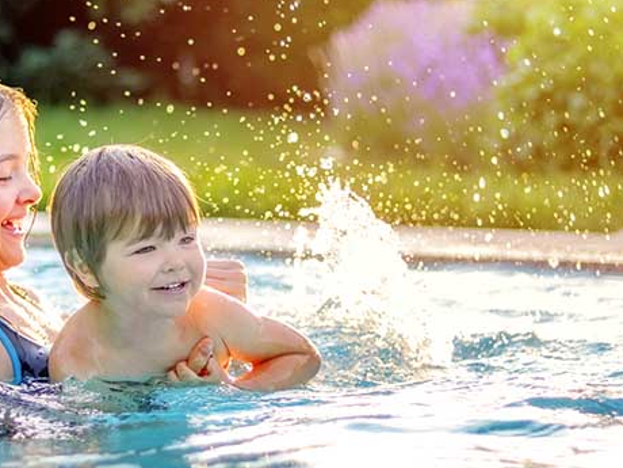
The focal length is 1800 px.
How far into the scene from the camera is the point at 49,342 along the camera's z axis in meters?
4.66

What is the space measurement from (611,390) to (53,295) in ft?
9.65

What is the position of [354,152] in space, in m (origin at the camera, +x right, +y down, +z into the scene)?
(0.28, -0.54, 11.93)

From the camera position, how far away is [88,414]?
161 inches

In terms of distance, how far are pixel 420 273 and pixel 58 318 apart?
2.57 metres

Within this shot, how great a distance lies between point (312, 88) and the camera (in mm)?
18702

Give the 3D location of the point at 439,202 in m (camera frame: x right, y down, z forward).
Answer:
(0.68, -0.16, 9.59)

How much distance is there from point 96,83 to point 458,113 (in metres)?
7.58

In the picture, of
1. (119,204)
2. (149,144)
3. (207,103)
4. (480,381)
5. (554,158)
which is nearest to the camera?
(119,204)

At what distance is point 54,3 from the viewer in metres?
18.8

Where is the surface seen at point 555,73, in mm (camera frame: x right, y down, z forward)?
(1448, -948, 10792)

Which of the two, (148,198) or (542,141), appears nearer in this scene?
(148,198)

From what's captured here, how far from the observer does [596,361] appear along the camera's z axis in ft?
17.6

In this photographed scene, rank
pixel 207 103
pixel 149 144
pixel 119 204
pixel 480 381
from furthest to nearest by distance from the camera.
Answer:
1. pixel 207 103
2. pixel 149 144
3. pixel 480 381
4. pixel 119 204

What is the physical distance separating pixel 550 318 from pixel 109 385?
2490mm

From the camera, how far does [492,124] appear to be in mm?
11133

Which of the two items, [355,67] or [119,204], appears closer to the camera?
[119,204]

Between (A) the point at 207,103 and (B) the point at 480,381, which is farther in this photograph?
(A) the point at 207,103

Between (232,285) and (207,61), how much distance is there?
14.6m

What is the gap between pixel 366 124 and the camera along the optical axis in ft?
38.8

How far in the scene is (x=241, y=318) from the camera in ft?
14.3

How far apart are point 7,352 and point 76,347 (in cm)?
17

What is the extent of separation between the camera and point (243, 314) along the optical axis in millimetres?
4372
